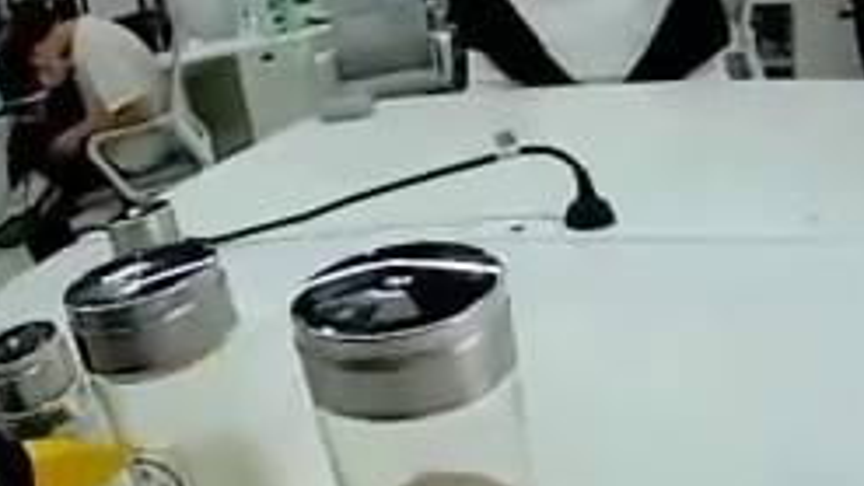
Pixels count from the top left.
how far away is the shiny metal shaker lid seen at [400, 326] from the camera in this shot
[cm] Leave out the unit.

15.9

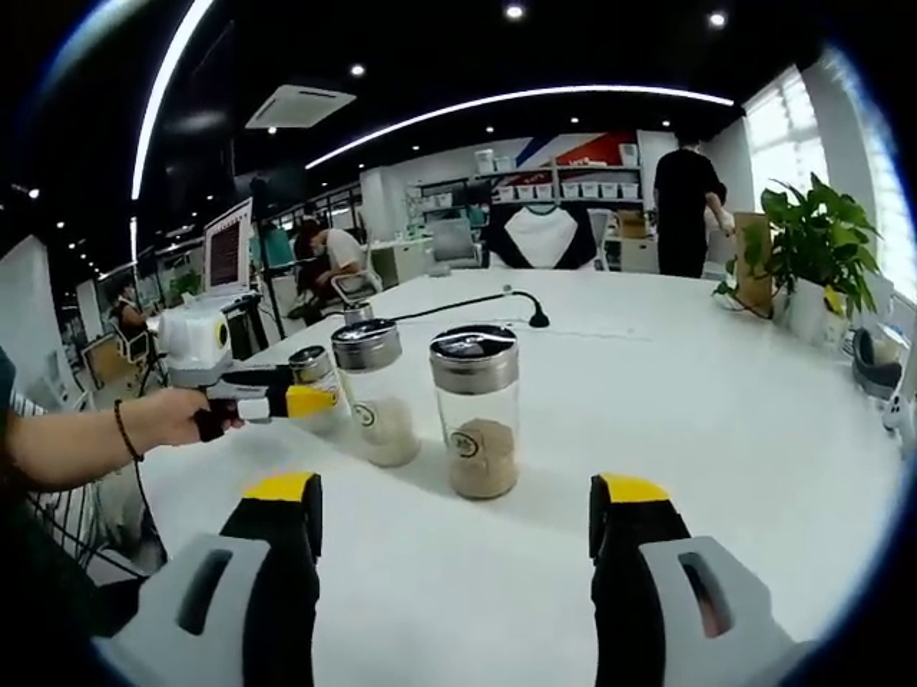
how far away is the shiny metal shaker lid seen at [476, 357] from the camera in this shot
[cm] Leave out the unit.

16.2

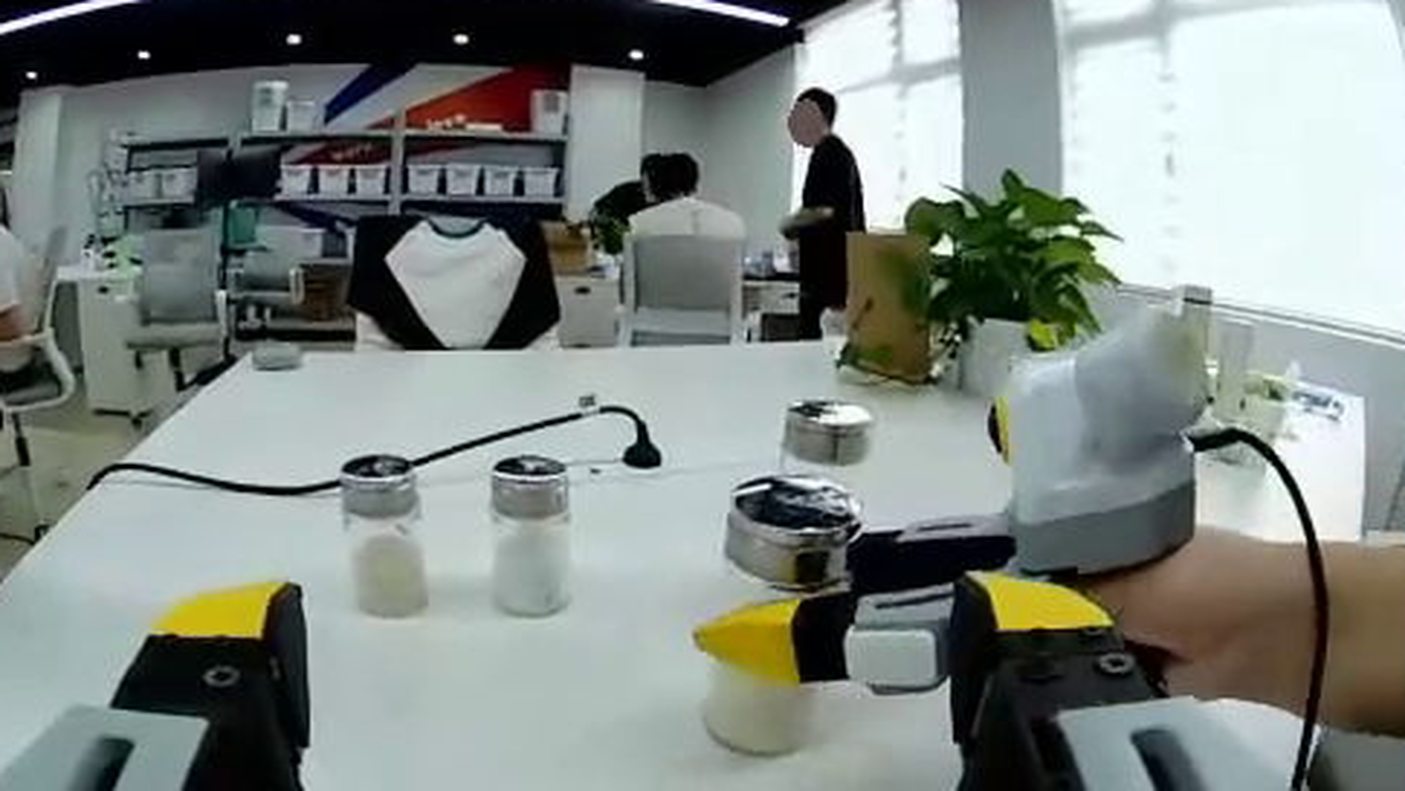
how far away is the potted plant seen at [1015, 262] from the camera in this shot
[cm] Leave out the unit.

75.4

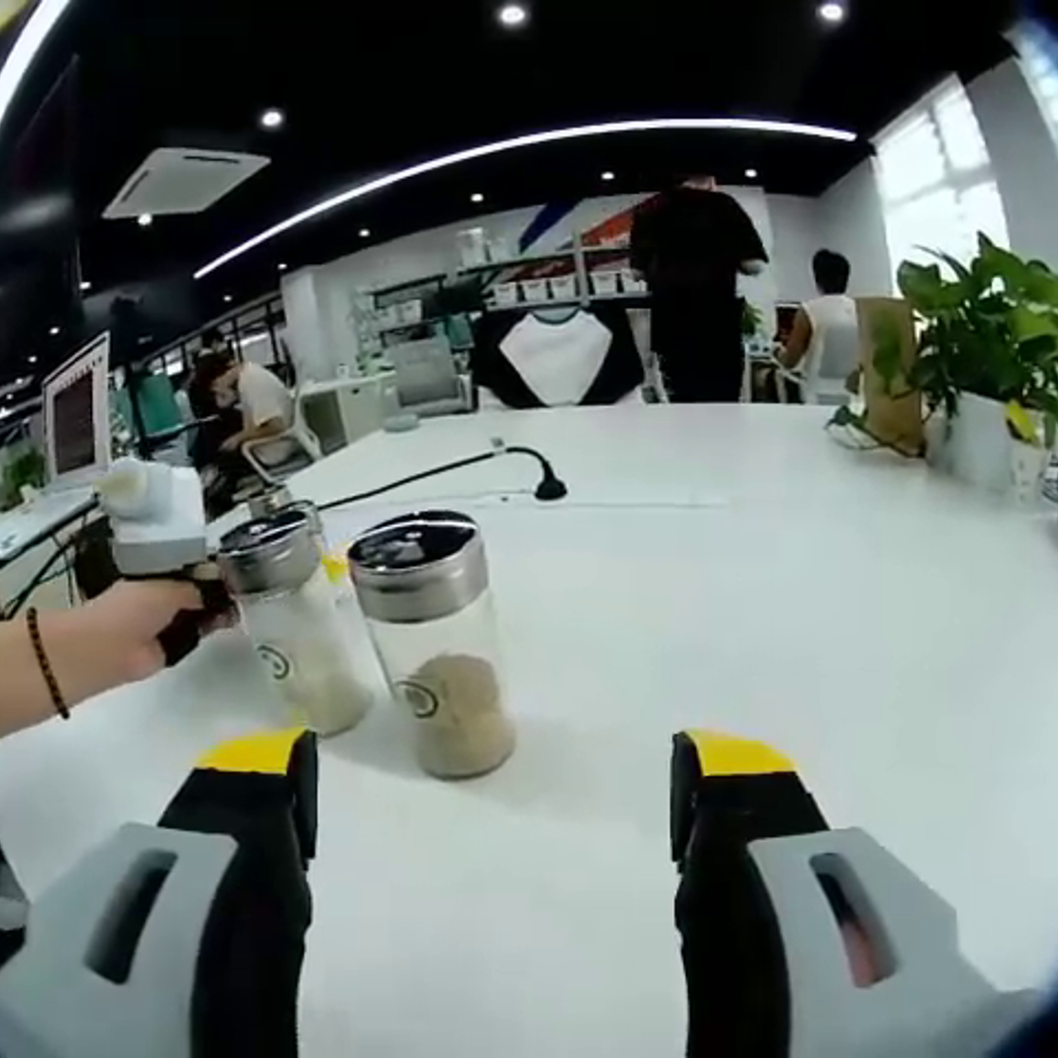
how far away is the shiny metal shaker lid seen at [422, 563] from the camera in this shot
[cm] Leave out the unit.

15.9

